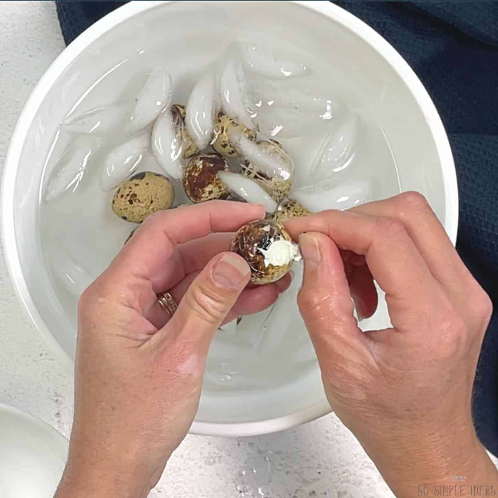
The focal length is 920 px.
(1) What depth does the camera see the speckled quail egg located at [265, 250] at (cm)?
Solution: 39.5 centimeters
(2) Is the ice cube located at [333, 195] further back in the scene than the point at [337, 272]? (Y/N)
Solution: Y
(3) How far back from the lens is the point at [121, 391] (cm)?
Solution: 36.6 centimeters
(4) Say how far the speckled quail egg located at [265, 250] is from the point at [337, 272]. Answer in cm.
Solution: 3.7 centimeters
